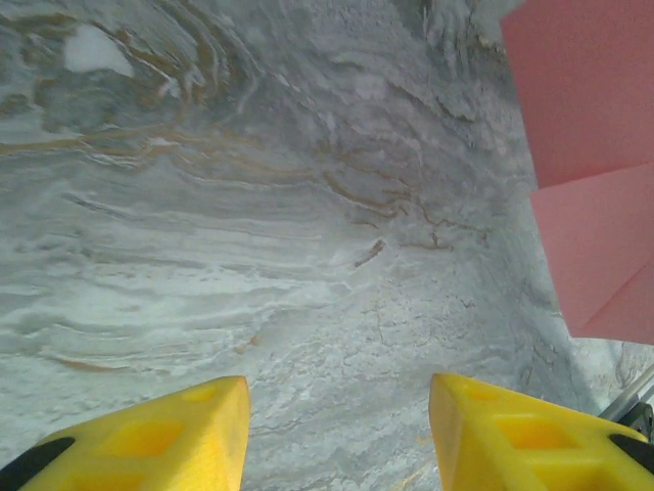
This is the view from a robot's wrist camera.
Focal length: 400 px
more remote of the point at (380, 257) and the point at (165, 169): the point at (380, 257)
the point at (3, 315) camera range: 128 mm
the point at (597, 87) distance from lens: 206 mm
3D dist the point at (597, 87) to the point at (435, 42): 99 mm
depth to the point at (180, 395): 79 mm
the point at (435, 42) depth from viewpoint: 256 mm
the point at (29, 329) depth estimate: 131 mm
